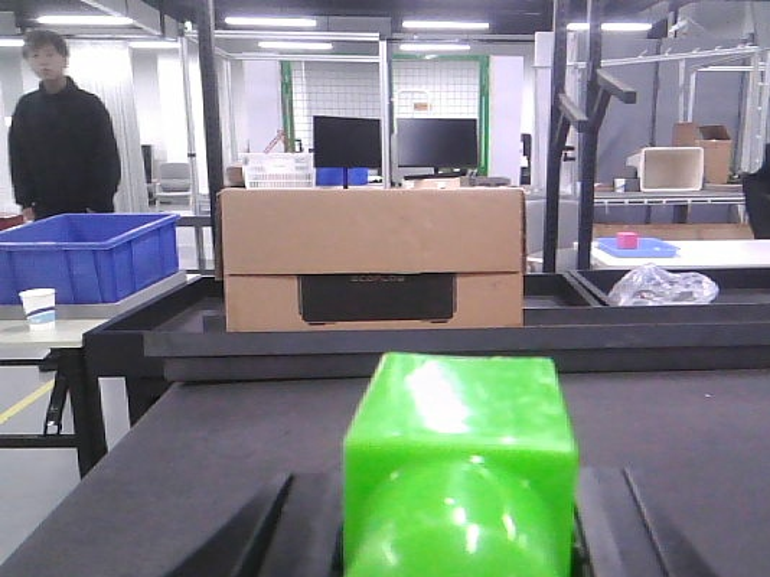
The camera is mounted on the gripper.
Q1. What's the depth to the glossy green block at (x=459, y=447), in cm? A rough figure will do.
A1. The distance between the lens and the glossy green block at (x=459, y=447) is 9 cm.

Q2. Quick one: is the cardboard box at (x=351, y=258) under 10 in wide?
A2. yes

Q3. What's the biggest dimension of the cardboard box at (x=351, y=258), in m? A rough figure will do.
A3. The maximum extent of the cardboard box at (x=351, y=258) is roughly 0.44 m.

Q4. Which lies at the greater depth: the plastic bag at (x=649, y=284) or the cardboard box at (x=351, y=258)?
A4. Of the pair the plastic bag at (x=649, y=284) and the cardboard box at (x=351, y=258), the one farther out is the plastic bag.

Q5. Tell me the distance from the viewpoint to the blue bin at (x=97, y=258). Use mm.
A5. Seen from the camera, the blue bin at (x=97, y=258) lies at a depth of 1585 mm.

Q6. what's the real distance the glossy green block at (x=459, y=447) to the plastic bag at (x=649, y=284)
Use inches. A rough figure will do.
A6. The 3D distance between the glossy green block at (x=459, y=447) and the plastic bag at (x=649, y=284) comes to 72 in.

